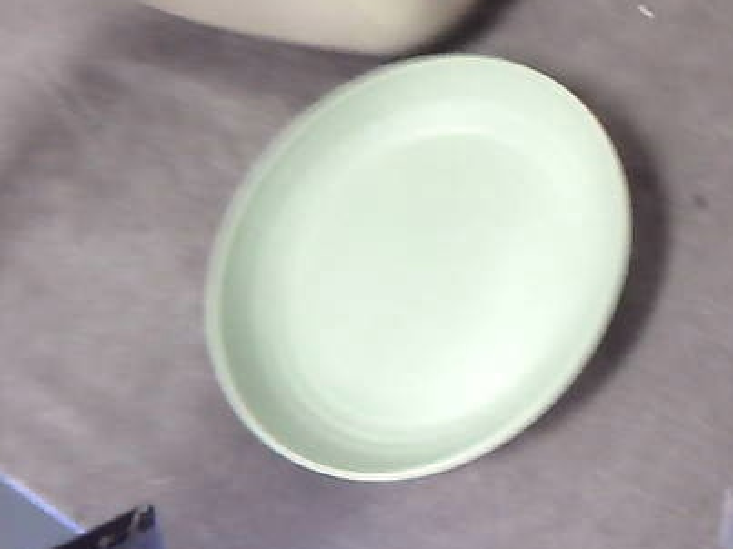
Q: Is the breadth of the plate seen at <419, 264> smaller than 10 cm?
a. No b. Yes
A: a. No
